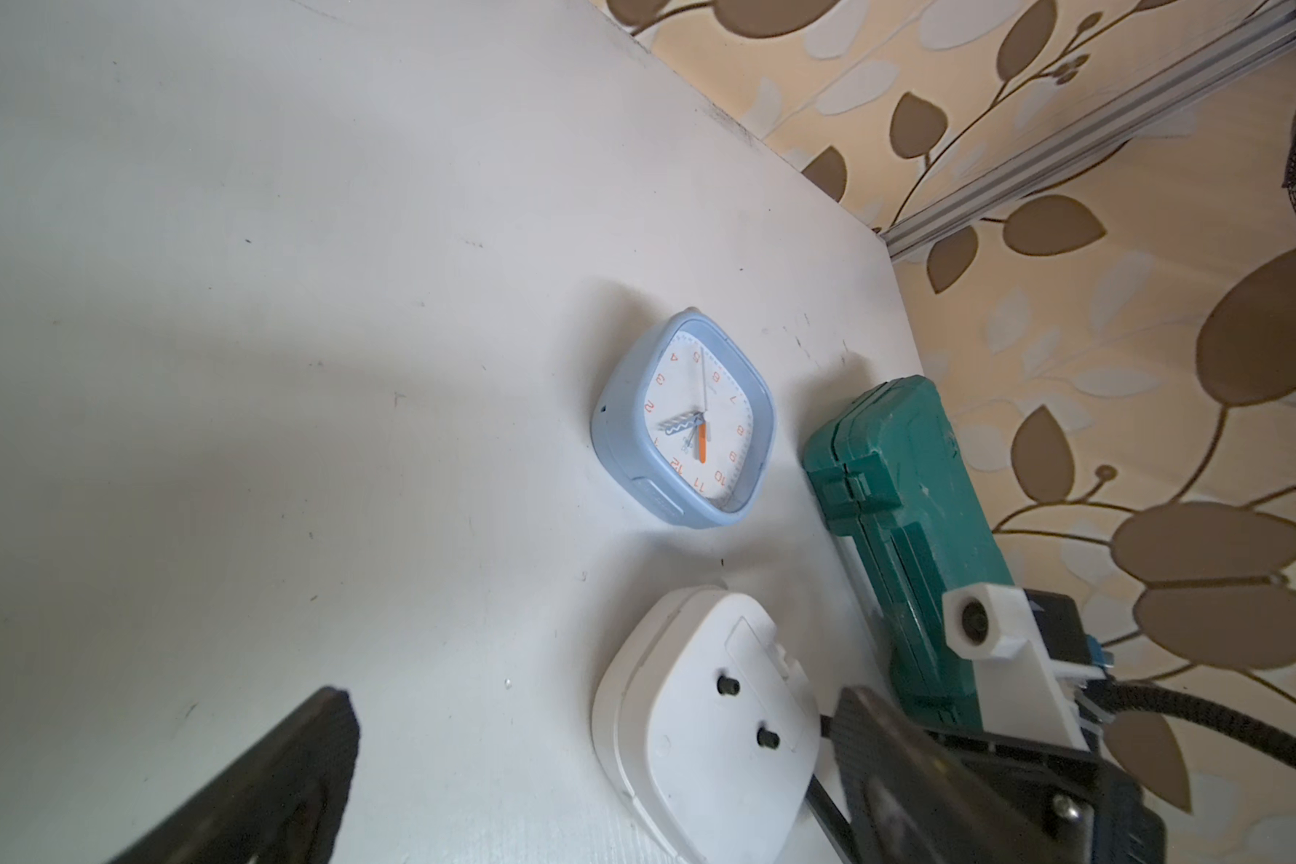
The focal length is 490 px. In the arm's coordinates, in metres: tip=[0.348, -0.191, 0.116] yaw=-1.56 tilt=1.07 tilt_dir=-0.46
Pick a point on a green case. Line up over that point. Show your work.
Green case: pixel (881, 462)
Where the gripper would land: (408, 697)
Offset right in the picture ≈ 0.278 m
Offset up in the picture ≈ 0.130 m
Picture right, in the arm's axes = (cos(yaw), sin(yaw)) = (cos(-1.56), sin(-1.56)) = (0.011, -1.000)
Picture up, in the arm's axes = (-sin(yaw), cos(yaw)) = (1.000, 0.011)
Move = offset right · picture right + offset up · picture up = 0.278 · (0.011, -1.000) + 0.130 · (1.000, 0.011) = (0.133, -0.277) m
New position = tip + move = (0.348, -0.191) + (0.133, -0.277) = (0.481, -0.468) m
Distance to move = √(0.133² + (-0.277)²) = 0.307 m
Already lined up (within 0.02 m)? 0.307 ≥ 0.02, so no
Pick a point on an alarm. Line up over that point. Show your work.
Alarm: pixel (682, 413)
Where the gripper would land: (408, 697)
Offset right in the picture ≈ 0.103 m
Offset up in the picture ≈ 0.118 m
Picture right, in the arm's axes = (cos(yaw), sin(yaw)) = (cos(-1.56), sin(-1.56)) = (0.011, -1.000)
Picture up, in the arm's axes = (-sin(yaw), cos(yaw)) = (1.000, 0.011)
Move = offset right · picture right + offset up · picture up = 0.103 · (0.011, -1.000) + 0.118 · (1.000, 0.011) = (0.119, -0.102) m
New position = tip + move = (0.348, -0.191) + (0.119, -0.102) = (0.467, -0.293) m
Distance to move = √(0.119² + (-0.102)²) = 0.157 m
Already lined up (within 0.02 m)? 0.157 ≥ 0.02, so no
